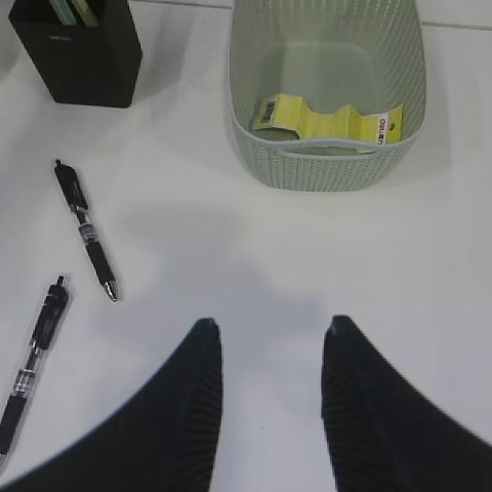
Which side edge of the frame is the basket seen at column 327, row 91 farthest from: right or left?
Left
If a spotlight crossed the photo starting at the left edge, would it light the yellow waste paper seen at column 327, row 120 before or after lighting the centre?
After
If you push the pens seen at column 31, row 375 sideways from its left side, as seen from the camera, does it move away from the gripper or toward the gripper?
Toward the gripper
